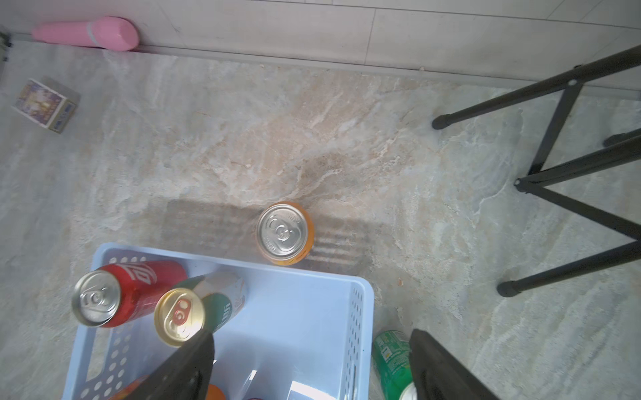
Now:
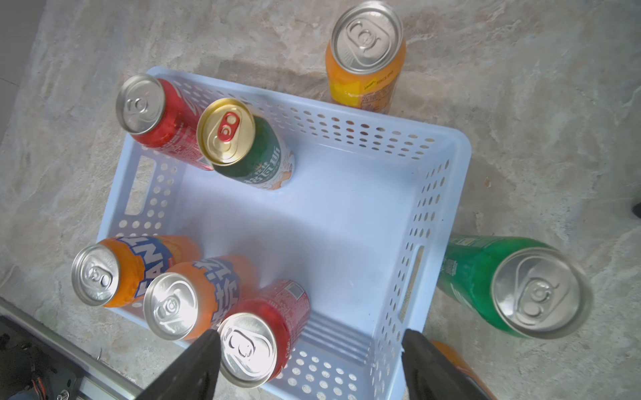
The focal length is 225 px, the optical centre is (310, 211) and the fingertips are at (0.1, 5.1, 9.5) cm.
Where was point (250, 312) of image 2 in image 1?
out of view
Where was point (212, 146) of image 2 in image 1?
[169, 329]
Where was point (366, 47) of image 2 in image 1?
[283, 238]
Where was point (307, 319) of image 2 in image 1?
out of view
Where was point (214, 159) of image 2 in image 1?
[173, 339]
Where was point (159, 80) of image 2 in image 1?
[111, 268]
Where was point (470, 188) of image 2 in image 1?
[388, 288]
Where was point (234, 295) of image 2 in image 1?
out of view
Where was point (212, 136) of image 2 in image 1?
[167, 320]
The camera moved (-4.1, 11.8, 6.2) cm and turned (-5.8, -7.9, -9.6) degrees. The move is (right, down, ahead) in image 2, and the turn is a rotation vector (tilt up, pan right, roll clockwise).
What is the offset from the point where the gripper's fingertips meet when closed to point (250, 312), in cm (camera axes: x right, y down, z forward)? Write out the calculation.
In image 1: out of view, so can't triangulate
Depth ≈ 18.4 cm
Right of the camera ≈ -4.9 cm
Down from the camera ≈ 7.7 cm
From the fingertips = (right, down, depth) - fingertips = (-4.9, 7.7, 18.4) - (0.1, 5.1, 9.5) = (-5.0, 2.6, 8.9) cm
Between the fingers? no
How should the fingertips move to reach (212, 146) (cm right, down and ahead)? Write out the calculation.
In image 1: (169, 329)
Lens distortion: small, but non-square pixels can throw off triangulation
Depth ≈ 19.8 cm
Right of the camera ≈ -8.6 cm
Down from the camera ≈ -5.4 cm
From the fingertips = (right, down, depth) - fingertips = (-8.6, -5.4, 19.8) - (0.1, 5.1, 9.5) = (-8.7, -10.5, 10.3) cm
Between the fingers? no
